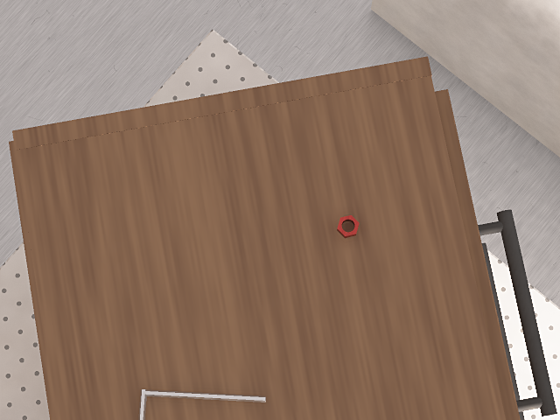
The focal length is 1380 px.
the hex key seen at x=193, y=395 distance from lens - 88 cm
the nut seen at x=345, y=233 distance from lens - 89 cm
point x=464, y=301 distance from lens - 89 cm
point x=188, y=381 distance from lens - 88 cm
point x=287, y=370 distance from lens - 88 cm
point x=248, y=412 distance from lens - 88 cm
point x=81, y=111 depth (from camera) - 198 cm
